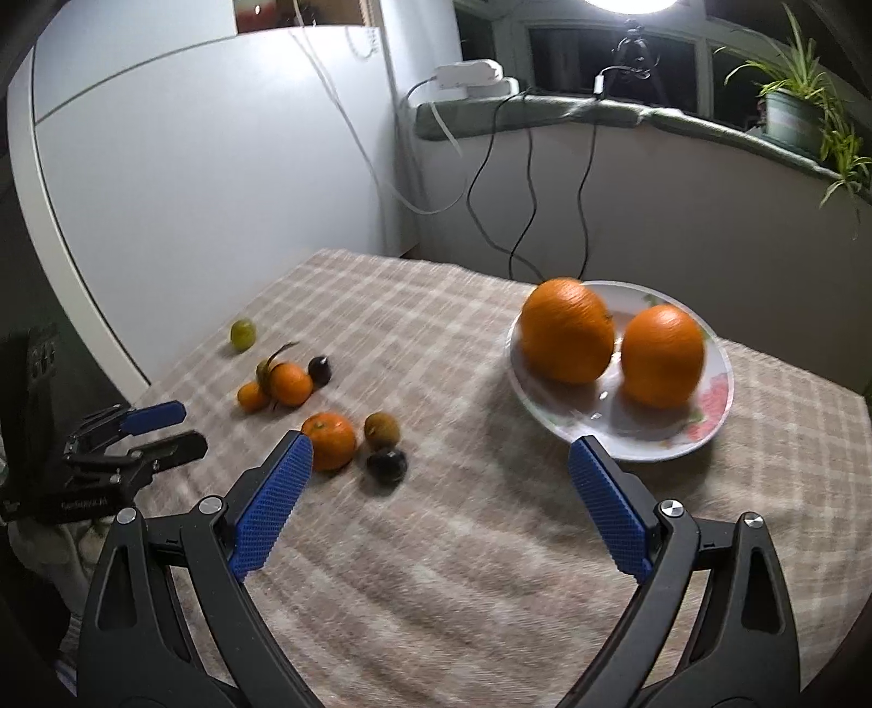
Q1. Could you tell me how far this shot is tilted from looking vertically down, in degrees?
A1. 48

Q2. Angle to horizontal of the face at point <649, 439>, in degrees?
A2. 37

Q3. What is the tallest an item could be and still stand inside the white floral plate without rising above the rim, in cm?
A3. 2.9

